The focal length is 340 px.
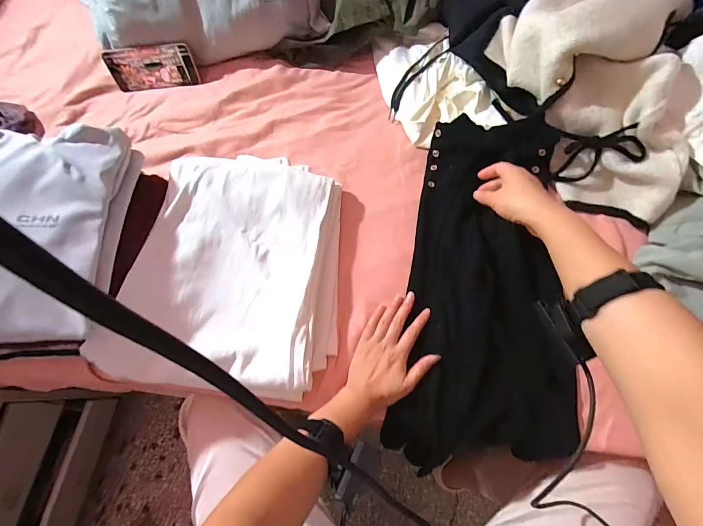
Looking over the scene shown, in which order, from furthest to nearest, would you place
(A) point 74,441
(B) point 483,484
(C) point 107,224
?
1. (A) point 74,441
2. (B) point 483,484
3. (C) point 107,224

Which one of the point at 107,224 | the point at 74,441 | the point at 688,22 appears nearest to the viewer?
the point at 107,224

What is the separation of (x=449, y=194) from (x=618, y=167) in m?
0.259

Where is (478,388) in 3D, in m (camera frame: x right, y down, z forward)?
(0.177, 0.176, 0.475)

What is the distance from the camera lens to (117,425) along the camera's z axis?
951 mm

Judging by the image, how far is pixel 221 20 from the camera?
65.1cm

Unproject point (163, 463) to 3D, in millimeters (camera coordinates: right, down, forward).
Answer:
(-528, 565, 955)

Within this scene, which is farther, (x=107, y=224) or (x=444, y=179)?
(x=444, y=179)

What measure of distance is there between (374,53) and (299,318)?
1.920 ft

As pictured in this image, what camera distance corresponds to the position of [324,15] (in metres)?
0.707

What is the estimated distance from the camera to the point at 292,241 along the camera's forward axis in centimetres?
52.1

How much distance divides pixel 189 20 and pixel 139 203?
412 mm

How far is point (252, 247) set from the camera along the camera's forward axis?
0.520m

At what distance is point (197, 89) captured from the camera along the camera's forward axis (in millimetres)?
731

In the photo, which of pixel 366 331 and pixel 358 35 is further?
pixel 358 35

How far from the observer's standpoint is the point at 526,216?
1.246 feet

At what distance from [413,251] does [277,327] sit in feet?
0.804

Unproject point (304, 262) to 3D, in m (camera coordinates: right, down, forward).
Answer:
(-0.069, -0.001, 0.505)

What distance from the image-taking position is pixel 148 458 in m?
0.948

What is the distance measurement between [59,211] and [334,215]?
368 mm

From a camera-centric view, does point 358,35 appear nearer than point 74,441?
Yes

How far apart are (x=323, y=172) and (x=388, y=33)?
0.337m

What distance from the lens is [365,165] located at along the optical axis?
62.3 centimetres
